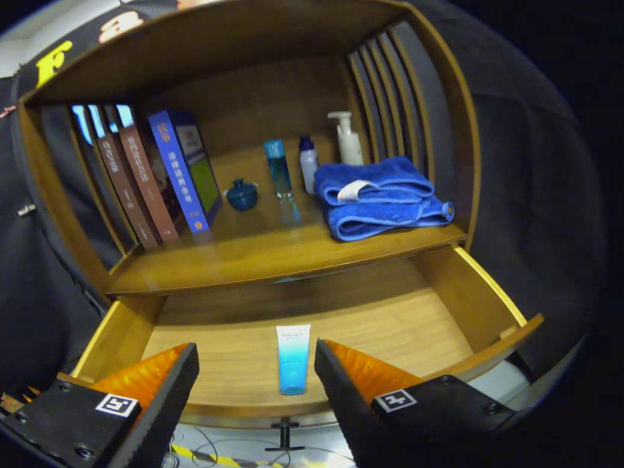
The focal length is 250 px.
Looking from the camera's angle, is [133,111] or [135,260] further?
[133,111]

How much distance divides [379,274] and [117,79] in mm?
590

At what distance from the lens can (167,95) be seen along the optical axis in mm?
412

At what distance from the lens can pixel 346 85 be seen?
1.528ft

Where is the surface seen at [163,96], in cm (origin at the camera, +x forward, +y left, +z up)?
(41.0, 31.7, 38.2)

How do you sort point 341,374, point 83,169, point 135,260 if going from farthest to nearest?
1. point 135,260
2. point 83,169
3. point 341,374

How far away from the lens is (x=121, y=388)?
0.057m

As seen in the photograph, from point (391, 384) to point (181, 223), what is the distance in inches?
18.24

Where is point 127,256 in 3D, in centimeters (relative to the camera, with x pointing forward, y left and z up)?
(32.8, 30.8, -4.3)

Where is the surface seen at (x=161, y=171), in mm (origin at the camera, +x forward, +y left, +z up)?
(375, 267, 137)

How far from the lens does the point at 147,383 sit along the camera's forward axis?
0.068m

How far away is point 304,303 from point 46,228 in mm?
1268

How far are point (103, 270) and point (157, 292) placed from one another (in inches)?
4.30

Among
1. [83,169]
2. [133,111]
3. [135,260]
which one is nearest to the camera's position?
[83,169]

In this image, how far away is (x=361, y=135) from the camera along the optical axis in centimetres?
52.8

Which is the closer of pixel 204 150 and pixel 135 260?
pixel 135 260

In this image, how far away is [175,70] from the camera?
31.0cm

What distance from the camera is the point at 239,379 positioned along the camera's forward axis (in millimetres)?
253

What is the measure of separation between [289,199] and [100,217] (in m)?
0.918

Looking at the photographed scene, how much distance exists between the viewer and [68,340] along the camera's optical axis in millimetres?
626

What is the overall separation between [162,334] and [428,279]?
0.448 m

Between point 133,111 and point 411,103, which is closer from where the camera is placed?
point 411,103

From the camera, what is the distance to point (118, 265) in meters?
0.304
